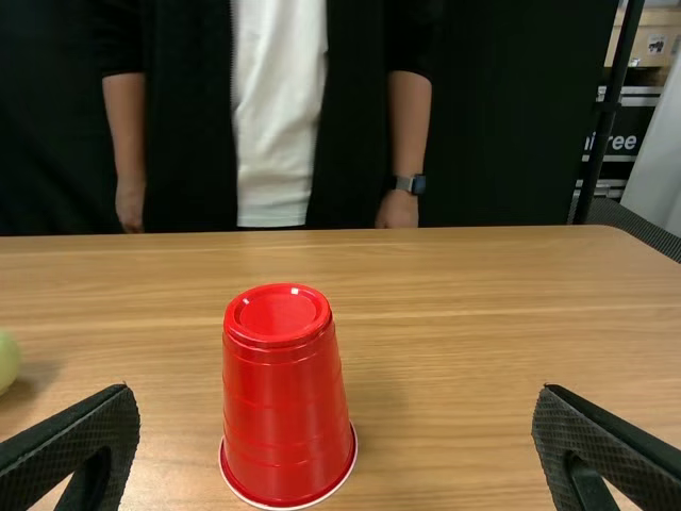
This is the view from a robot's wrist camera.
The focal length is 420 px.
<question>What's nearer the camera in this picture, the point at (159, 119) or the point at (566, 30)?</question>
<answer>the point at (159, 119)</answer>
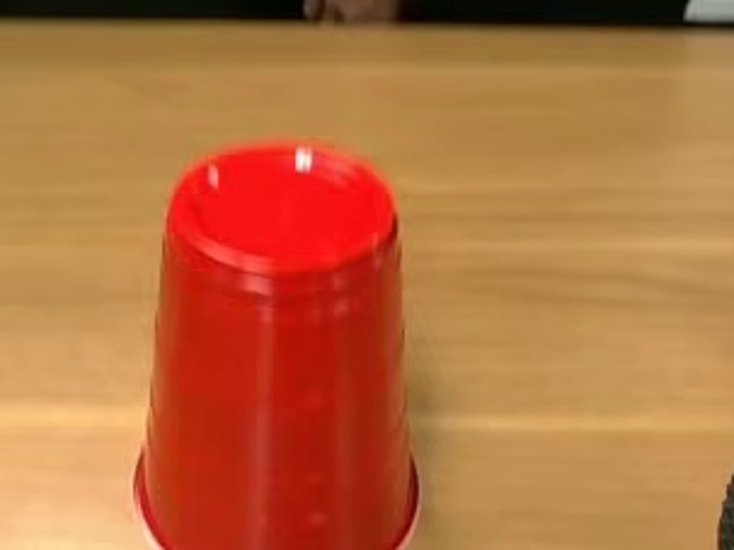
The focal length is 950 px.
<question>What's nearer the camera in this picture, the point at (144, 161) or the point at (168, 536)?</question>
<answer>the point at (168, 536)</answer>
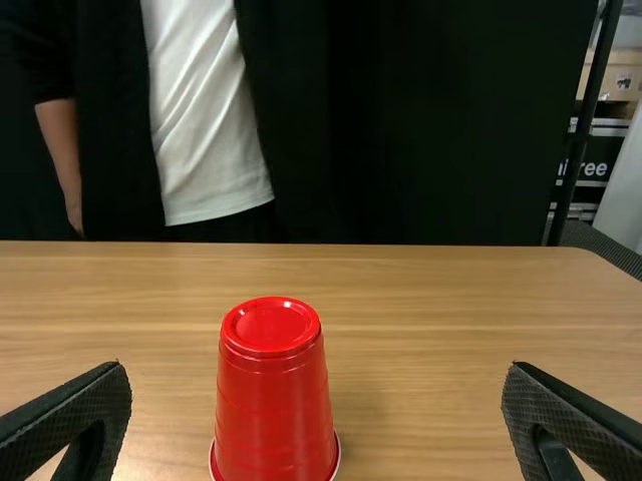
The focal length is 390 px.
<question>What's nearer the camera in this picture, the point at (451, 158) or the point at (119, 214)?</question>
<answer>the point at (119, 214)</answer>
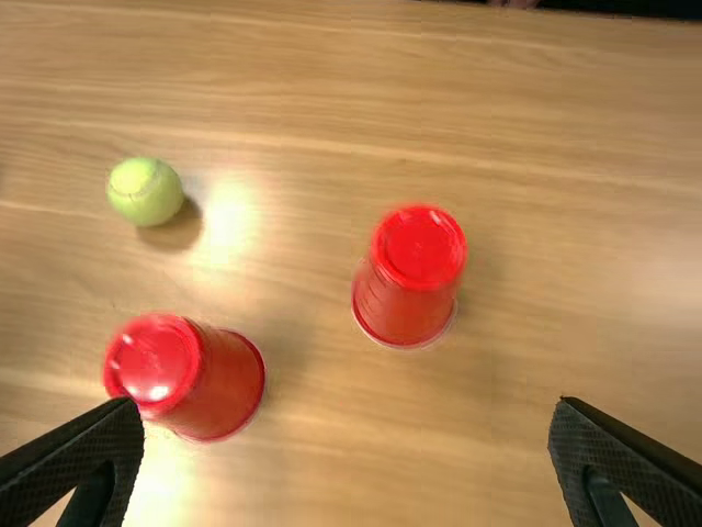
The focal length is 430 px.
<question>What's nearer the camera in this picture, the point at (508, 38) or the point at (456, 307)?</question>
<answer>the point at (456, 307)</answer>
